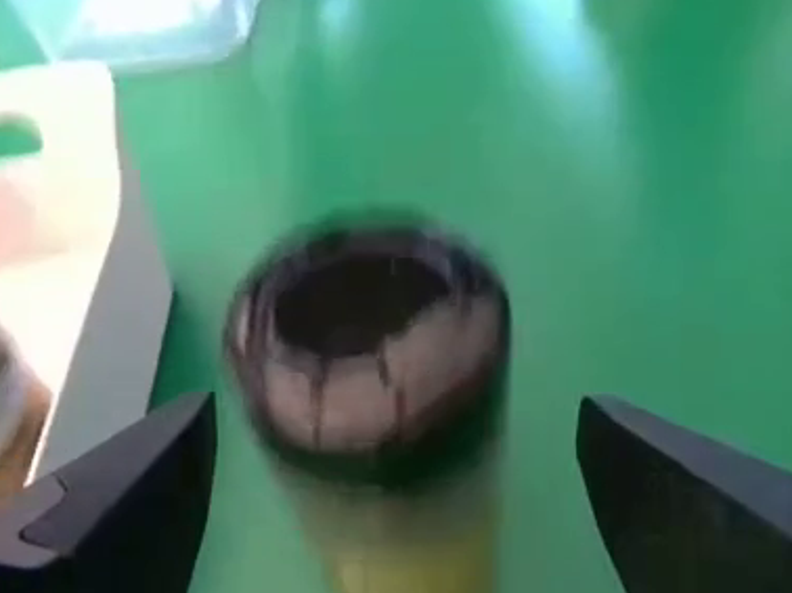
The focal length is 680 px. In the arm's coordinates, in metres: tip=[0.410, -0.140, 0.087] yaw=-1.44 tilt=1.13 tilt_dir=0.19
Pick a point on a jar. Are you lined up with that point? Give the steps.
Jar: at (367, 376)
Going straight down, the gripper lands at: (381, 424)
Error right in the image ~ -0.001 m
Error up in the image ~ 0.000 m
Image right, in the arm's axes = (cos(yaw), sin(yaw)) = (cos(-1.44), sin(-1.44)) = (0.130, -0.991)
Image up, in the arm's axes = (-sin(yaw), cos(yaw)) = (0.991, 0.130)
Move = error right * image right + error up * image up = -0.001 * (0.130, -0.991) + 0.000 * (0.991, 0.130) = (0.000, 0.001) m
New position = tip + move = (0.410, -0.140) + (0.000, 0.001) = (0.410, -0.139) m
Length of the move = sqrt(0.000**2 + 0.001**2) = 0.001 m
Lined up (within 0.02 m)? 0.001 < 0.02, so yes
